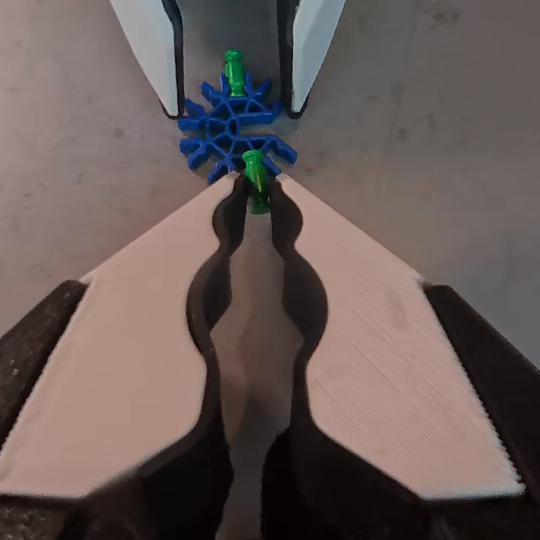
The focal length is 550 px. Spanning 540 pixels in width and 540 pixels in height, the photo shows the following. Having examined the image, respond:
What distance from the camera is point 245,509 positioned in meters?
0.144

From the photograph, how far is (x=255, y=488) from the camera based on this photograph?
14.5cm

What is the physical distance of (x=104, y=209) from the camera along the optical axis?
0.161 meters

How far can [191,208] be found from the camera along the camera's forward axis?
11.9cm

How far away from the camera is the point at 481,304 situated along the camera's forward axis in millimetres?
160

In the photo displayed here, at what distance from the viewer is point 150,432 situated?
2.84 inches

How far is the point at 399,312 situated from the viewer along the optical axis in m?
0.092

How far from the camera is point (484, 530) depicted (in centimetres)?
6.3

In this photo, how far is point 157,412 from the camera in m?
0.075
